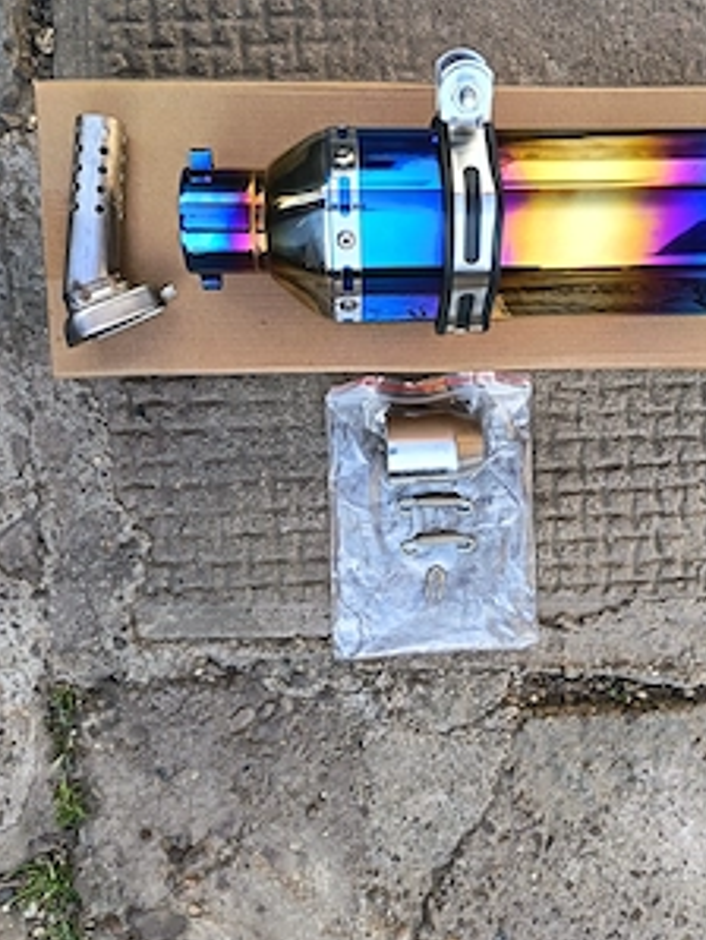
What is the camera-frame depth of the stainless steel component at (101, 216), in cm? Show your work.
Edges: (79, 116), (146, 321)
Actual span across the line of sight ≈ 11.7 cm
Span in pixels = √((146 - 79)² + (321 - 116)²) = 216 px
Focal length ≈ 870 px
Distance from the camera = focal length · actual span / span in pixels = 870 · 11.7 / 216 = 47.1 cm
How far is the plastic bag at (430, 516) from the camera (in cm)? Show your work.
Edges: (430, 377), (430, 654)
Actual span across the line of sight ≈ 19.3 cm
Span in pixels = 654 - 377 = 277 px
Distance from the camera = focal length · actual span / span in pixels = 870 · 19.3 / 277 = 60.6 cm
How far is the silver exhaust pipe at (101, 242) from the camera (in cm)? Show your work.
Edges: (79, 116), (146, 321)
Actual span across the line of sight ≈ 11.7 cm
Span in pixels = √((146 - 79)² + (321 - 116)²) = 216 px
Distance from the camera = focal length · actual span / span in pixels = 870 · 11.7 / 216 = 47.1 cm
